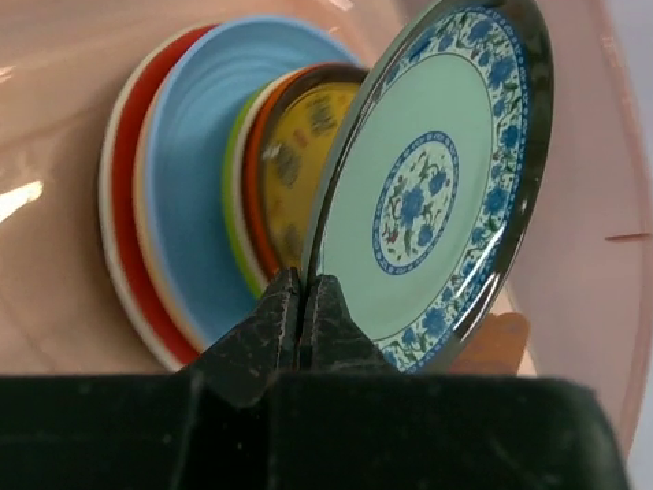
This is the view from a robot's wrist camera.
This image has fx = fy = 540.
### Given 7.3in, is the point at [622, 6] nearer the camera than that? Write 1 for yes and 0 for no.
0

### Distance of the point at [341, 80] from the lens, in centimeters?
28.6cm

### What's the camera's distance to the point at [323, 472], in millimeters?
31mm

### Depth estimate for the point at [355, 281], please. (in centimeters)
18.7cm

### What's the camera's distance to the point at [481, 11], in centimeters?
17.1cm

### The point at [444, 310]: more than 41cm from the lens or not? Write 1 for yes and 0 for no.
0

